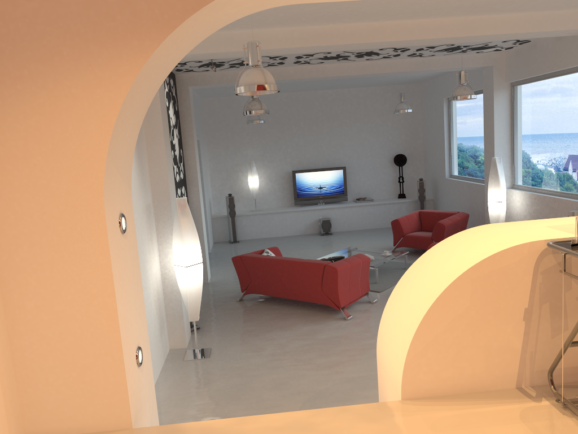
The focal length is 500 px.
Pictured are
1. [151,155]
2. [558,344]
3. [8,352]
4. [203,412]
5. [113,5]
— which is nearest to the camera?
[113,5]

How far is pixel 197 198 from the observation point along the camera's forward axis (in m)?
8.42

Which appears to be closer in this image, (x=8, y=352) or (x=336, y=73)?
(x=8, y=352)

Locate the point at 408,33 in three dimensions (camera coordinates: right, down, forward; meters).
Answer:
(1.32, -2.02, 5.53)

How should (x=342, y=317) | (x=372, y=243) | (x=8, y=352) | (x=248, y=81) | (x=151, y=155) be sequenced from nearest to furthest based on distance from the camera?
(x=8, y=352)
(x=248, y=81)
(x=151, y=155)
(x=342, y=317)
(x=372, y=243)

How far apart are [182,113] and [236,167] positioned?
449 centimetres

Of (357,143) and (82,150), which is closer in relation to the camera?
(82,150)

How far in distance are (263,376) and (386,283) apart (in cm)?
331

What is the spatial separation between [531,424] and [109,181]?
2.16 m

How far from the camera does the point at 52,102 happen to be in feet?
7.04

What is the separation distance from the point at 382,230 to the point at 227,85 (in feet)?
18.2

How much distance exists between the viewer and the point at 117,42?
213 cm

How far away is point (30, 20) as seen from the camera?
2.09 m

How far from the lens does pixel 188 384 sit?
4947 mm

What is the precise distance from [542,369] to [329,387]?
2496 mm

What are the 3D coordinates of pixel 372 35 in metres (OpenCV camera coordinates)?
(0.92, -2.00, 5.51)

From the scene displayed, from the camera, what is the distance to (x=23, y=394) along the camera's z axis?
7.62 feet

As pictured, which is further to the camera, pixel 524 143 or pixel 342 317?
pixel 524 143

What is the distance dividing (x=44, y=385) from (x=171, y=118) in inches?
218

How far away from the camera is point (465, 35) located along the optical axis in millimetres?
5574

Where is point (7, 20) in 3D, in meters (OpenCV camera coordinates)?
(-1.17, -0.82, 2.09)

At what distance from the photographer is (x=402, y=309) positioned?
266 centimetres

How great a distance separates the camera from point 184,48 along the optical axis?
250cm
